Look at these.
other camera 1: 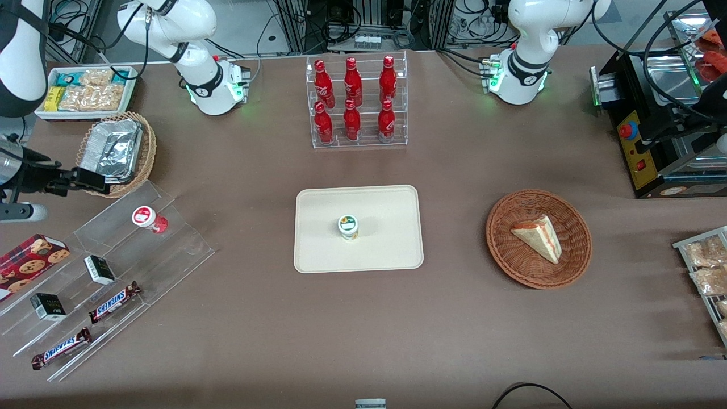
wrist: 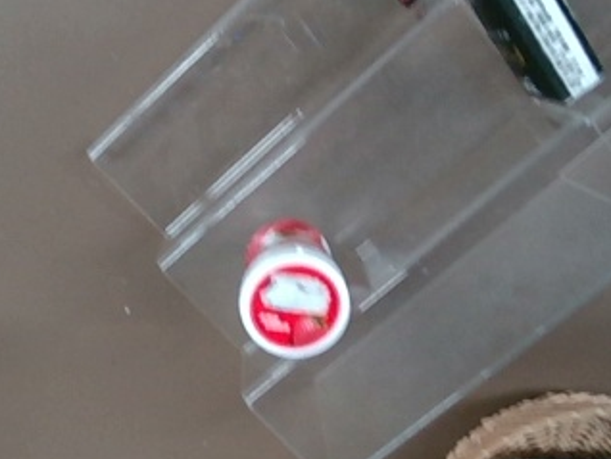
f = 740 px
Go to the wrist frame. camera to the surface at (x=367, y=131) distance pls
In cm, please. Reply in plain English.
51.7 cm, roughly.

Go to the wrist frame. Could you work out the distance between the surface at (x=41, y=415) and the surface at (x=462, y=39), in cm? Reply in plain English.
I get 41.4 cm.

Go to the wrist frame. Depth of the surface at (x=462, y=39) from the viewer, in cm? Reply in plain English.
50.5 cm, roughly.

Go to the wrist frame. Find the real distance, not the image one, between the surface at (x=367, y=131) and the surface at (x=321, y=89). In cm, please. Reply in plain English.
~4.3 cm

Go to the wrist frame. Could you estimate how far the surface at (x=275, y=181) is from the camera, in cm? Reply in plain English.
It's 52.2 cm away.

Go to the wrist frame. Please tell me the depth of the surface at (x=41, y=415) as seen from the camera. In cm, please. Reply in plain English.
Close to 55.7 cm.

